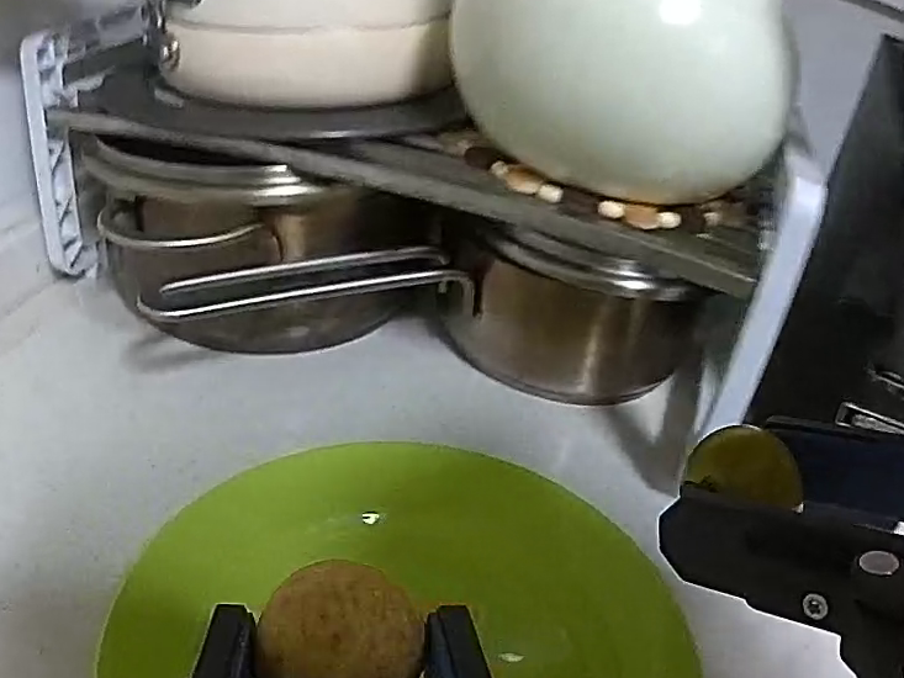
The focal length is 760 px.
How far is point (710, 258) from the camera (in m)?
0.27
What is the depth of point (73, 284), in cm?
47.1
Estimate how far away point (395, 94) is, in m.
0.34
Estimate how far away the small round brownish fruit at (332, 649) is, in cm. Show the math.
Real size ≈ 2.5 cm
Endpoints: (260, 647), (421, 653)
Size in pixels = sqrt((421 - 260)^2 + (653 - 647)^2) = 161 px
Distance = focal length * real size / size in pixels = 760 * 2.5 / 161 = 11.8 cm
